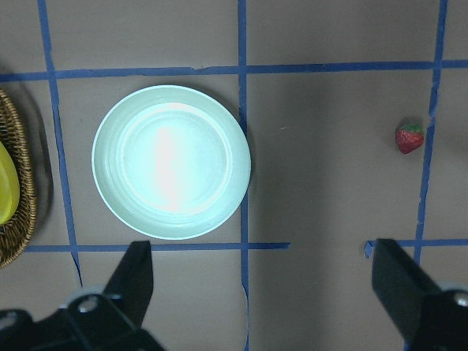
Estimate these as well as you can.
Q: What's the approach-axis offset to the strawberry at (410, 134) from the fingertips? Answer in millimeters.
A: Around 295 millimeters.
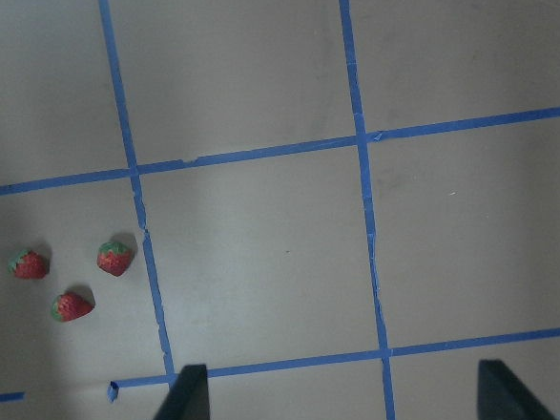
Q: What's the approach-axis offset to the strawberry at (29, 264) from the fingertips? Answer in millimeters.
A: Around 297 millimeters.
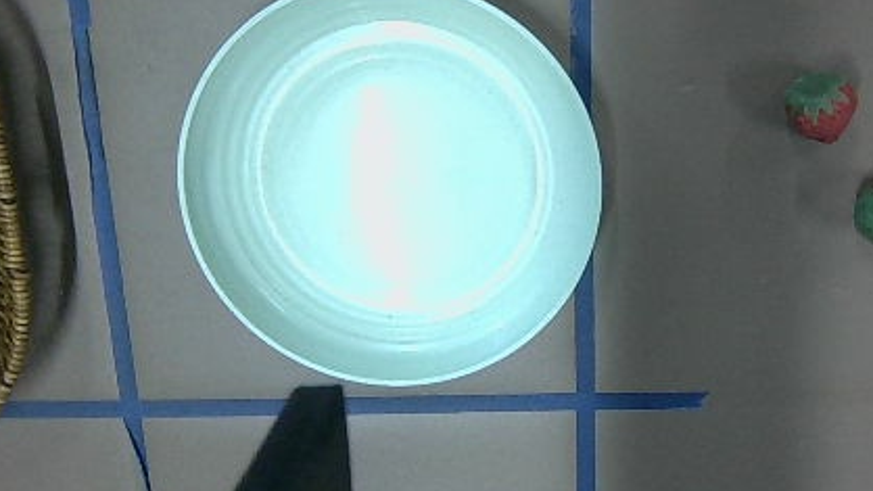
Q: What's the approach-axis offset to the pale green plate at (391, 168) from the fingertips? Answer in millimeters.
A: Around 307 millimeters.
